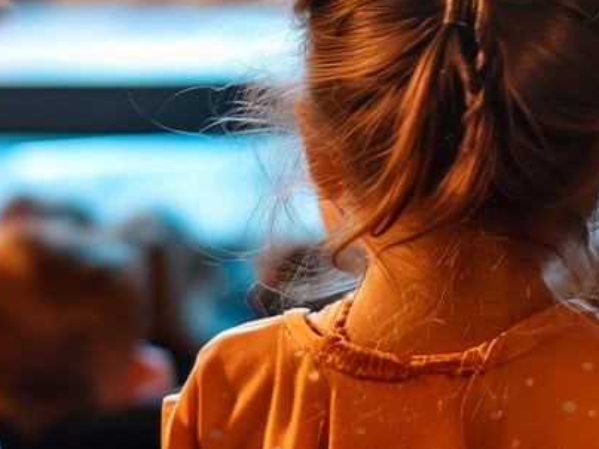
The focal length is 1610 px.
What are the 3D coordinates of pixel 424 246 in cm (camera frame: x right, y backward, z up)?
(8, -107, -1)

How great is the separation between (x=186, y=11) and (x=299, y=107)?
4.17m

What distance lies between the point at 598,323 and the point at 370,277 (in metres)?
0.16

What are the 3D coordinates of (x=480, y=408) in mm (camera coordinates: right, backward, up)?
(119, -1055, -120)

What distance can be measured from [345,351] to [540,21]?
0.83ft

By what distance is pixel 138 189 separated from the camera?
188 inches

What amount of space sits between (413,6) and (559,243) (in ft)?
0.64

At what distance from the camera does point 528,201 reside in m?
1.06

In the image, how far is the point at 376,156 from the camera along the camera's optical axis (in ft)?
3.47

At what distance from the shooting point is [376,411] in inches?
42.1

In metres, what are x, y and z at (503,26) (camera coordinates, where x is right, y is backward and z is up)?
(0.13, -1.03, 0.13)

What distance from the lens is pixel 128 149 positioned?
5.05m

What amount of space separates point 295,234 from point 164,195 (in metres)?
3.15

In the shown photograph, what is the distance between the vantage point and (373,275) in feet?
3.63

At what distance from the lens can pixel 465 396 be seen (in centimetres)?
105

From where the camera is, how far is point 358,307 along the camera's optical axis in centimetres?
111

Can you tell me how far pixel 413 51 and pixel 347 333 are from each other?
20 cm

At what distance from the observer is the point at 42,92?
4.98m
